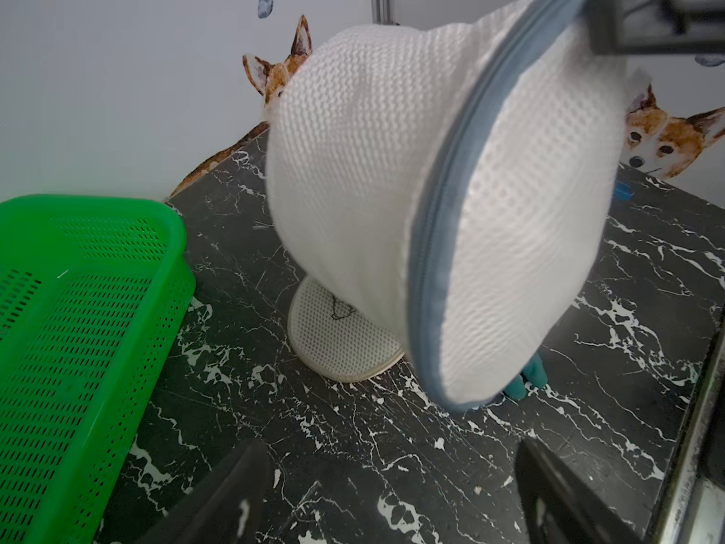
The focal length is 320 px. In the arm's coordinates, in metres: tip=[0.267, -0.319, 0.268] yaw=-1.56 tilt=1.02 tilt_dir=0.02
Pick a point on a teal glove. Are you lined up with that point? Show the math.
Teal glove: pixel (537, 370)
Where the gripper would land if it went straight down: (396, 477)
Gap right in the picture ≈ 0.153 m
Gap up in the picture ≈ 0.091 m
Picture right, in the arm's axes = (cos(yaw), sin(yaw)) = (cos(-1.56), sin(-1.56)) = (0.011, -1.000)
Picture up, in the arm's axes = (-sin(yaw), cos(yaw)) = (1.000, 0.011)
Move = gap right × picture right + gap up × picture up = 0.153 × (0.011, -1.000) + 0.091 × (1.000, 0.011) = (0.093, -0.152) m
Goal = tip + move = (0.267, -0.319) + (0.093, -0.152) = (0.360, -0.471) m
Distance to move = √(0.093² + (-0.152)²) = 0.178 m
Lined up (within 0.02 m)? 0.178 ≥ 0.02, so no
